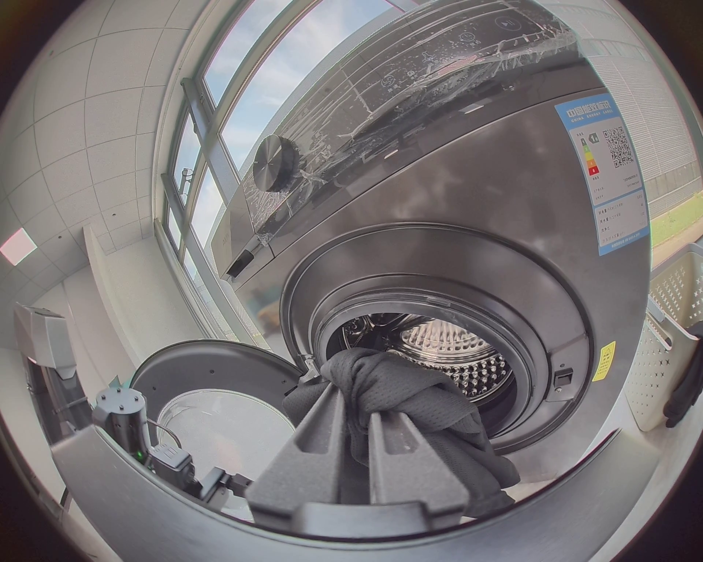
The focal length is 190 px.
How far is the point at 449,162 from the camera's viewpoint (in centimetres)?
11.1

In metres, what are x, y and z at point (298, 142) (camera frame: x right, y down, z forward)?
(-0.051, -0.133, 0.156)

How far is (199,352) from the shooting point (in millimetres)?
262

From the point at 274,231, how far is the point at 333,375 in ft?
0.631

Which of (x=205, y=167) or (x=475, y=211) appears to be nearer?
(x=475, y=211)

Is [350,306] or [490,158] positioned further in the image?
[350,306]

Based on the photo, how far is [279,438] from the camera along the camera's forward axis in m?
0.282

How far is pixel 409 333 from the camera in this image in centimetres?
56.7

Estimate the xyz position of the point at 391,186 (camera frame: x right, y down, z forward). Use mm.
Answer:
(31, -74, 138)

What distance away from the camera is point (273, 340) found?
0.373m

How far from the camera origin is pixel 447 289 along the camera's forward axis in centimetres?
16.3

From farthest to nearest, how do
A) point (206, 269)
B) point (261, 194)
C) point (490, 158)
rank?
point (206, 269), point (261, 194), point (490, 158)

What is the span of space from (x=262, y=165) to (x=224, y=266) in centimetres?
23.3

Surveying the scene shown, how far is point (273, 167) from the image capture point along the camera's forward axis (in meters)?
0.165

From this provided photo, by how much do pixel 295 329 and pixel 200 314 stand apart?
3555 millimetres

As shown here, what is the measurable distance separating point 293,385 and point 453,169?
0.388 meters

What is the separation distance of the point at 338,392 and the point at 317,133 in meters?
0.194

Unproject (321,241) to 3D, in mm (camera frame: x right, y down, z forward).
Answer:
(-32, -41, 196)

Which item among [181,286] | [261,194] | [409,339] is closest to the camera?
[261,194]

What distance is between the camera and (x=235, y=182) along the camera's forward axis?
1182 millimetres

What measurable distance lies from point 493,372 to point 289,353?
409 millimetres

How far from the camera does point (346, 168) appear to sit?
0.474ft

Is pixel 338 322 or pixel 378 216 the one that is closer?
pixel 378 216
